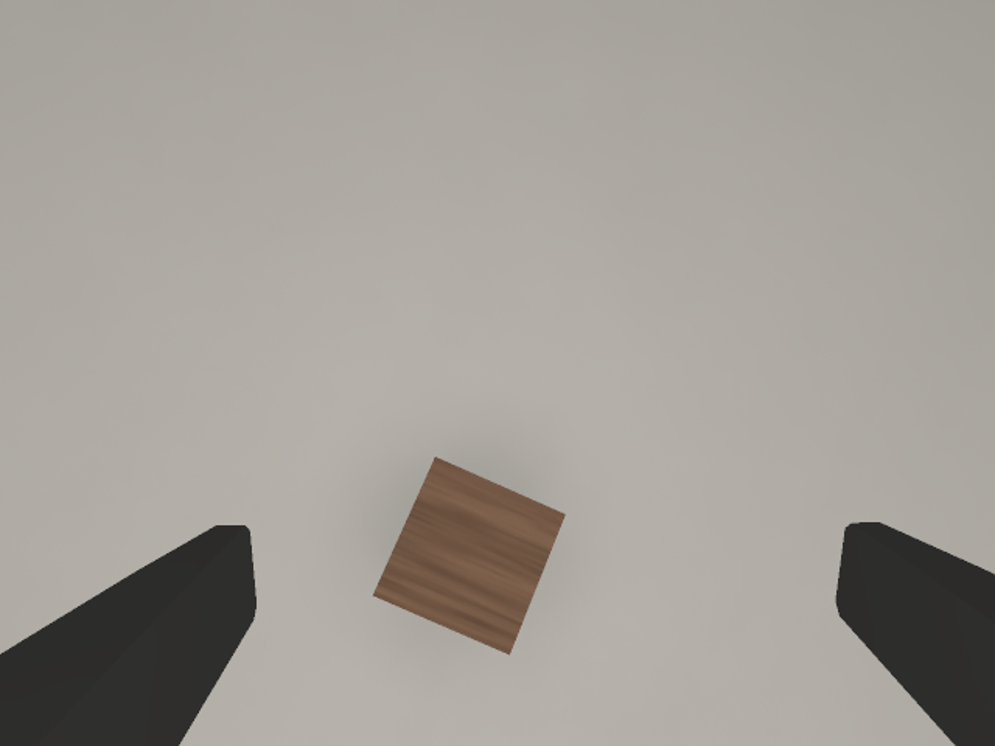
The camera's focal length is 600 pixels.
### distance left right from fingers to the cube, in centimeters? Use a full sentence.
Lining my fingers up with the cube takes a sideways move of 1.6 centimetres to the left.

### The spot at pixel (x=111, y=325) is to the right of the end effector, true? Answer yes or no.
no

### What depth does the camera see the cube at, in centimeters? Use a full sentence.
From where the picture was taken, the cube is about 18.1 centimetres away.

